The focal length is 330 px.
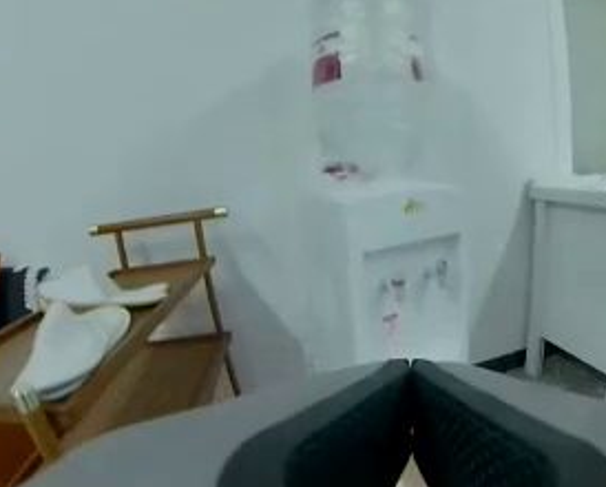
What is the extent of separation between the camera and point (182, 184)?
40.25 inches

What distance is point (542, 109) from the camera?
0.970 meters

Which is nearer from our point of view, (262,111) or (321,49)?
(321,49)

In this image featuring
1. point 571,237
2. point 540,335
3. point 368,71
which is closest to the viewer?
point 368,71

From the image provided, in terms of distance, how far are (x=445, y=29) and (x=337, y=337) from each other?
3.344 ft

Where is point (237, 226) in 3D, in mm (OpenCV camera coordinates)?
(-200, -49, 1053)

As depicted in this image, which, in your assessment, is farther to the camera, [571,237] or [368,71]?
[571,237]

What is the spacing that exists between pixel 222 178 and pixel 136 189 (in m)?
0.271

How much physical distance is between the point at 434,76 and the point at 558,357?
4.299ft

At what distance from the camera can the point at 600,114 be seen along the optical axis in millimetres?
1033

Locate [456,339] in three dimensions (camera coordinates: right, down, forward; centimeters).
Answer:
(35.1, 24.0, 73.0)

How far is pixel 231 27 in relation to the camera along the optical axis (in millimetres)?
917

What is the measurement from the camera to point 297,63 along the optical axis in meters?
0.945

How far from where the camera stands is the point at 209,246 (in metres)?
1.066

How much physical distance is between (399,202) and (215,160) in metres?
0.624

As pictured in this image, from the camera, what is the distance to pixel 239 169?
101.4cm

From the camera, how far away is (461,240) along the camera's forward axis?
0.676m

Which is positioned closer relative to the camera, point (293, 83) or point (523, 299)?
point (293, 83)

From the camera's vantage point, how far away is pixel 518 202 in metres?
1.048

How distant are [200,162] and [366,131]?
573 millimetres

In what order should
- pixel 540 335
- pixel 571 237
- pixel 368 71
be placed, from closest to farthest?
pixel 368 71 → pixel 571 237 → pixel 540 335

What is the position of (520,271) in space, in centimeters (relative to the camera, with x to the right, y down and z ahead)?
(82.8, 13.3, 111.3)

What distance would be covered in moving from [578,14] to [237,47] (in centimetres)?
148.1
